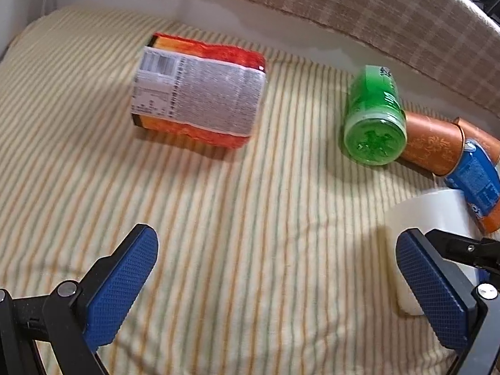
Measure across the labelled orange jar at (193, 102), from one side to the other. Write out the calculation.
Actual span ≈ 7.3 cm
Opposite edges: (186, 136), (208, 43)
Span in pixels = √((208 - 186)² + (136 - 43)²) = 96 px
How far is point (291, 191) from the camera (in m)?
0.250
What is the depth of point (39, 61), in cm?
23.0
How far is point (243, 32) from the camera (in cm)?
35.9
